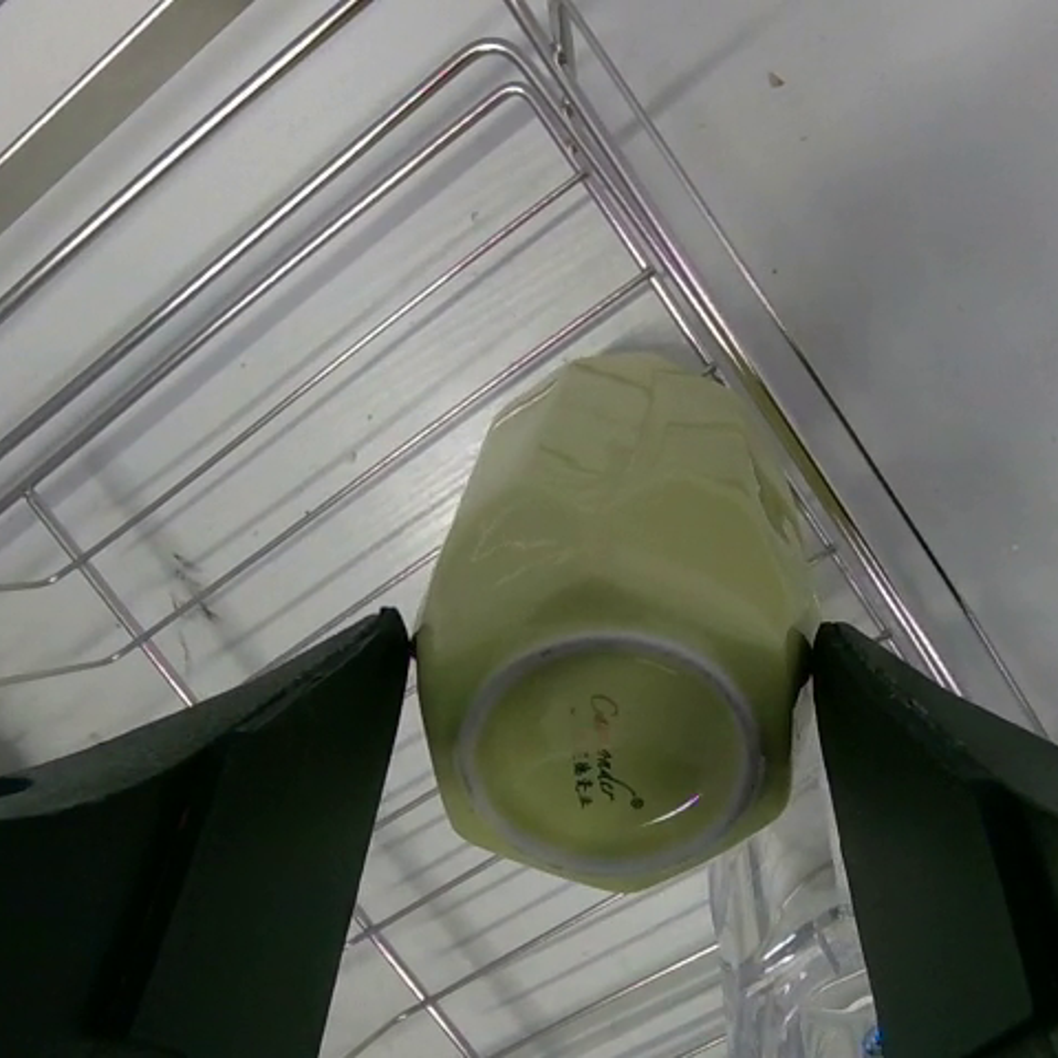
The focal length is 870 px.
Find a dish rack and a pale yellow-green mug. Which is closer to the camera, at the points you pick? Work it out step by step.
Dish rack: at (221, 461), depth ≈ 28.0 cm
Pale yellow-green mug: at (618, 616), depth ≈ 12.3 cm
Comparison: 12.3 < 28.0
Closer to the camera: pale yellow-green mug
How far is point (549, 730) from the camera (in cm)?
12.9
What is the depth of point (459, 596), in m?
0.133
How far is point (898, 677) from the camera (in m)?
0.114
